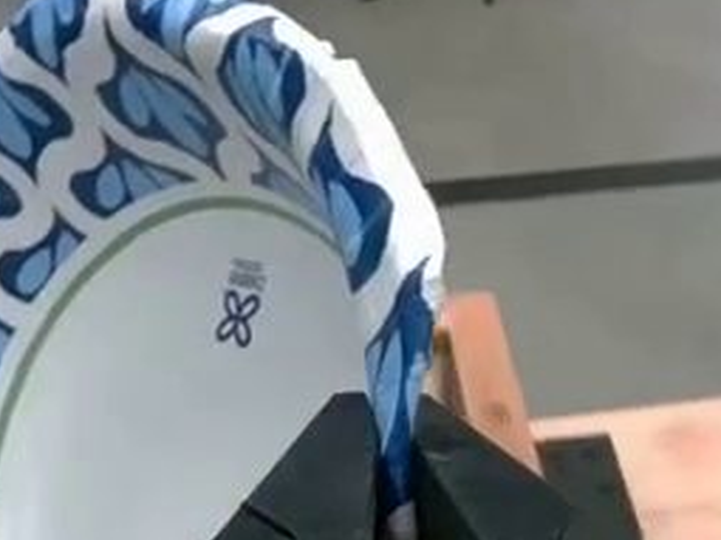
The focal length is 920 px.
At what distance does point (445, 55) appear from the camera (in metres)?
2.157

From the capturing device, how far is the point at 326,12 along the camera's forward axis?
2.303 m

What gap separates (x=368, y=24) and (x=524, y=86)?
43.8cm

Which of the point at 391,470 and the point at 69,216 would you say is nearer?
the point at 391,470

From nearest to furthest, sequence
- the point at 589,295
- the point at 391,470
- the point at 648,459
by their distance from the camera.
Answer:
the point at 391,470, the point at 648,459, the point at 589,295

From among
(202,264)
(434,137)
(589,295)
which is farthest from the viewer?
(434,137)

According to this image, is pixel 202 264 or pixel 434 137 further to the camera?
pixel 434 137

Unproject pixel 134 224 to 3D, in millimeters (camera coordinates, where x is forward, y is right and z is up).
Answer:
(172, -43, 8)

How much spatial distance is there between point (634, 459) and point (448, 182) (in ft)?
4.616

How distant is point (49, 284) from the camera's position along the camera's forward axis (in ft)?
0.584

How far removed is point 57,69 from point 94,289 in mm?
42

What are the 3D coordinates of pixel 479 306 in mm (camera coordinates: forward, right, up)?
(358, 45, -14)

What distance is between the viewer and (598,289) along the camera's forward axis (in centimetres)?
167.4

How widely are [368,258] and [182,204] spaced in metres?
0.073

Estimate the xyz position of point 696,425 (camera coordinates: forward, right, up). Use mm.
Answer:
(511, 184, -86)

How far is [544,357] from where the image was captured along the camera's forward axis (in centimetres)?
157.8

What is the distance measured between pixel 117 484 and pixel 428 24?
218.3cm

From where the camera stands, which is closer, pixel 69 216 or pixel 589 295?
pixel 69 216

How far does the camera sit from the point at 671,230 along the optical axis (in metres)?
1.760

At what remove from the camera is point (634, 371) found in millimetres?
1554

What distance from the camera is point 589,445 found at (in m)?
0.486

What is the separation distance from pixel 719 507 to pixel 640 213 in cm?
137.8

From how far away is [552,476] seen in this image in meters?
0.473
